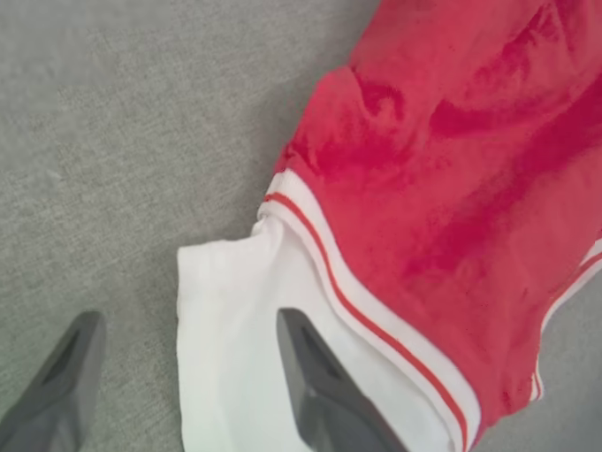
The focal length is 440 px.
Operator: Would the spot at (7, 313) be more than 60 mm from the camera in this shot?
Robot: yep
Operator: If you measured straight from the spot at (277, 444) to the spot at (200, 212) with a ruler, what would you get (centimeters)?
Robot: It comes to 9.0 cm.
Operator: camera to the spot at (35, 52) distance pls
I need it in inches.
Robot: 6.1 in.
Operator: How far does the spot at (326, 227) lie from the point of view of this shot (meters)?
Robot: 0.178 m, roughly.
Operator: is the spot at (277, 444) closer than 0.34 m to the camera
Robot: yep
